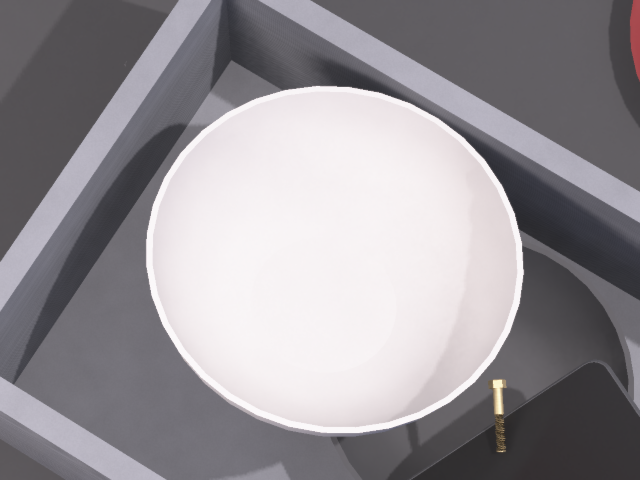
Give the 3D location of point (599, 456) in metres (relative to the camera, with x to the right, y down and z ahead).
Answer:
(0.138, 0.107, 1.156)

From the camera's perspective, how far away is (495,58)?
1312mm

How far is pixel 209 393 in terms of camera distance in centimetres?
125.5

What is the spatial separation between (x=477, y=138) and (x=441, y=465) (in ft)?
0.546

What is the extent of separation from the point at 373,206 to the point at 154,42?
0.475ft

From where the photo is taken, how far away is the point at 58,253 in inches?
46.81

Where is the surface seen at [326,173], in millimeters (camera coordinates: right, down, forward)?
(3, -35, 1222)

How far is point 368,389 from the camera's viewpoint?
46.79 inches

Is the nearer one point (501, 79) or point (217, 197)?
point (217, 197)

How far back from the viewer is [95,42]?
131.3 centimetres

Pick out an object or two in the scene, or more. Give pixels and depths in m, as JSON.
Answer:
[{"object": "bowl", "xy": [334, 260], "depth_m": 1.221}]

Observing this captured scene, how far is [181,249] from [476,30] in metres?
0.240

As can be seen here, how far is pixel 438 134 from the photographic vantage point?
119.1cm

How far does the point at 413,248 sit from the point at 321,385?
0.295ft

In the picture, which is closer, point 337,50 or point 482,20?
point 337,50

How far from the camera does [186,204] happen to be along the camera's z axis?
3.887 ft

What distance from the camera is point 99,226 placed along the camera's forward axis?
4.060 feet
